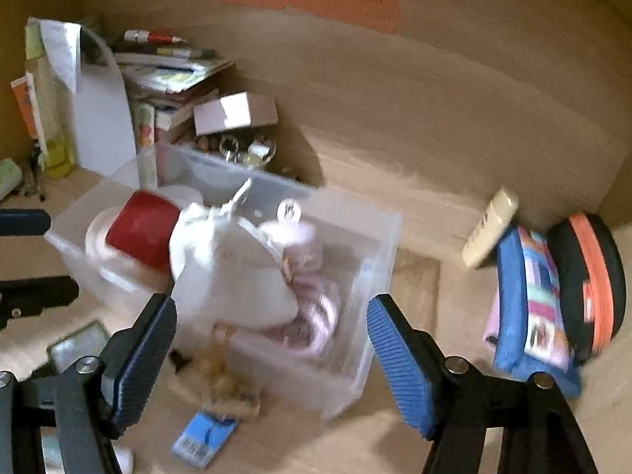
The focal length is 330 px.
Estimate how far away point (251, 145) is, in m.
0.360
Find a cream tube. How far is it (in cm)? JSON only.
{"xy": [491, 229], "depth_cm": 29.1}
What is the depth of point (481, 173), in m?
0.312
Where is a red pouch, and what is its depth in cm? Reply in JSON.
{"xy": [144, 232], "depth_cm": 22.1}
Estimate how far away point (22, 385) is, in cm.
6.2
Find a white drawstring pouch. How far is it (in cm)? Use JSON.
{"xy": [228, 274], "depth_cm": 19.3}
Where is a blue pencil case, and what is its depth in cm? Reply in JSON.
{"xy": [533, 305], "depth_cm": 21.3}
